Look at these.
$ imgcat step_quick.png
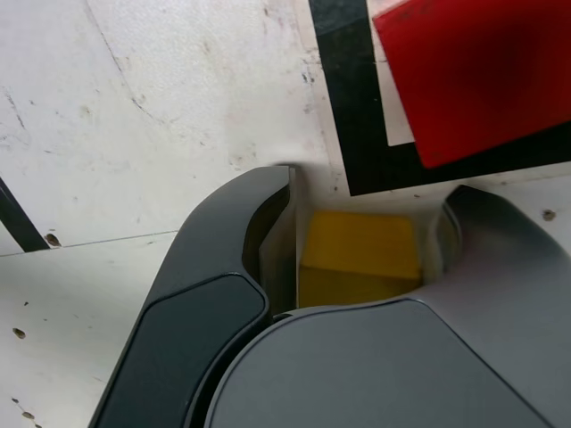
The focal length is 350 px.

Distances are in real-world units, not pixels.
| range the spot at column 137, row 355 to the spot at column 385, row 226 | 10.0 centimetres. |
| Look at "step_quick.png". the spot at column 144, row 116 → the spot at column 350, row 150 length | 8.6 centimetres. |
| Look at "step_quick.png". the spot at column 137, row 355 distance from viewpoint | 6.4 centimetres. |
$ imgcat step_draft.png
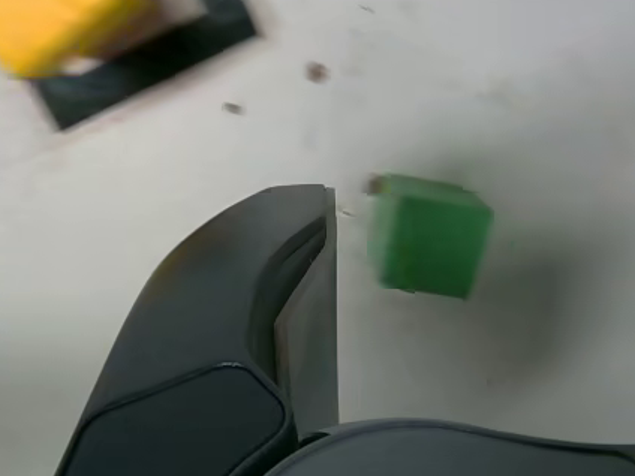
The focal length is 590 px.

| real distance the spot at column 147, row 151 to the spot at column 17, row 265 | 8.4 centimetres. |
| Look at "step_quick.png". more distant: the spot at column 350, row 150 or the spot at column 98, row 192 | The spot at column 98, row 192. |
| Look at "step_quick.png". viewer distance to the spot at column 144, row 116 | 14.4 centimetres. |
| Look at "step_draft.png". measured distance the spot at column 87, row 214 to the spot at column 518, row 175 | 20.2 centimetres. |
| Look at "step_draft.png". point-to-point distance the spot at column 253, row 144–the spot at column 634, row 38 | 17.5 centimetres. |
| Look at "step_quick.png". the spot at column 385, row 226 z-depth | 13.6 centimetres. |
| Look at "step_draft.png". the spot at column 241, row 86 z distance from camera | 25.7 centimetres. |
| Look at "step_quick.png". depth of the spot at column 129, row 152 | 15.4 centimetres. |
